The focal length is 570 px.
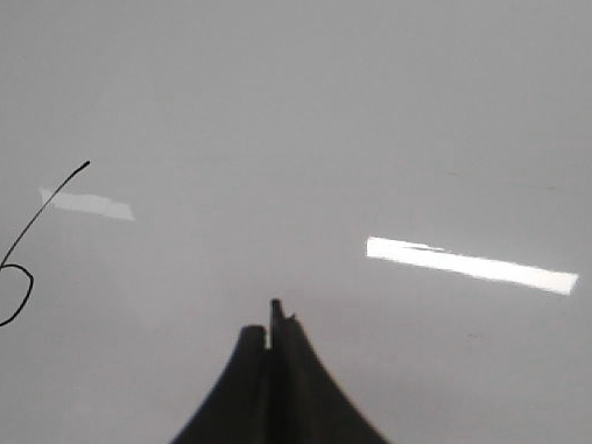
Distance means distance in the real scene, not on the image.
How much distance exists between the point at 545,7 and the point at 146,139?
0.931 feet

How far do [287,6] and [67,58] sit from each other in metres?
0.180

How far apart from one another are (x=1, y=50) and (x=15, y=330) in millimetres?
226

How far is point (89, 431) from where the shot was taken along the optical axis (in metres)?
0.401

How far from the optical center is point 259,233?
1.297 feet

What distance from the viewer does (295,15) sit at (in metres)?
0.408

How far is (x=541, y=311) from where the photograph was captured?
0.354 metres

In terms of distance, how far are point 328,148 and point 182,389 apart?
0.192 m

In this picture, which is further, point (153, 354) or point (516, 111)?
point (153, 354)

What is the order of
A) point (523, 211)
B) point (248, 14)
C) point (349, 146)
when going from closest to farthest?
1. point (523, 211)
2. point (349, 146)
3. point (248, 14)

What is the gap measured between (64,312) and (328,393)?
377 mm

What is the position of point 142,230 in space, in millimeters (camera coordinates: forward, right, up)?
(414, -112, -6)

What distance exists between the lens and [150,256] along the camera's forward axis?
410mm

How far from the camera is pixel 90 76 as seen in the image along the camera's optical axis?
438 mm

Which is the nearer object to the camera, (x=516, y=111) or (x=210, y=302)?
(x=516, y=111)

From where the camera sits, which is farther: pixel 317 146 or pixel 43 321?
pixel 43 321

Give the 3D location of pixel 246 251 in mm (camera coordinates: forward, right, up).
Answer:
(396, -34, -20)

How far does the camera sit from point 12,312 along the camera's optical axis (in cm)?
42.7

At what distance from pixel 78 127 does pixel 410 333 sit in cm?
28.7

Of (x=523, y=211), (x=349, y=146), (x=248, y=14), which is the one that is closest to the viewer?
(x=523, y=211)

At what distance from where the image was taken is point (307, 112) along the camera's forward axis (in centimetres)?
39.9

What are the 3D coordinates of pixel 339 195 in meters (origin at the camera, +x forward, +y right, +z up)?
(0.387, 0.029, 0.018)

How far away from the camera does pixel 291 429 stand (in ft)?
0.260
